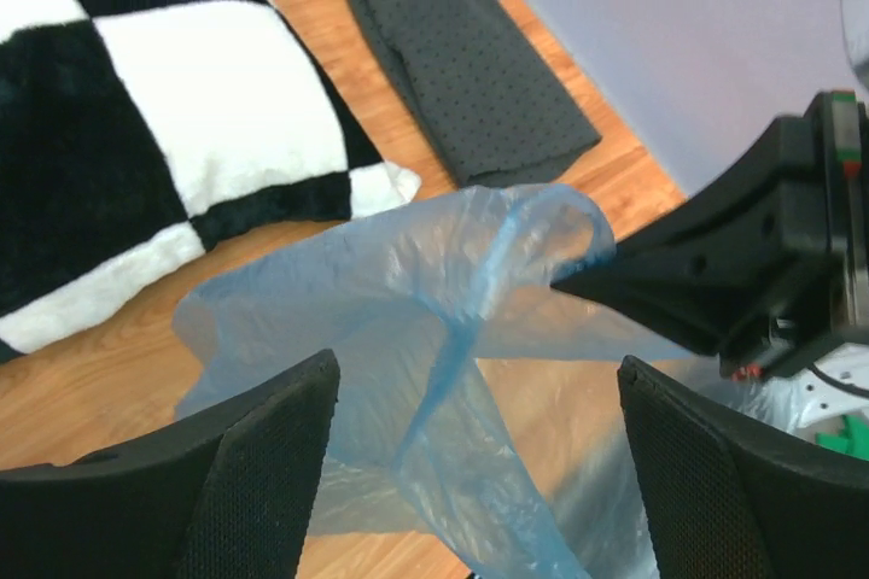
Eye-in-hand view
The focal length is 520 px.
- If you want to line up with the black-and-white checkered pillow at column 161, row 133, is it a left or a right move?
- left
- How far ahead along the tool axis is the black-and-white checkered pillow at column 161, row 133 from the TCP? Roughly is fine.
- Around 0.25 m to go.
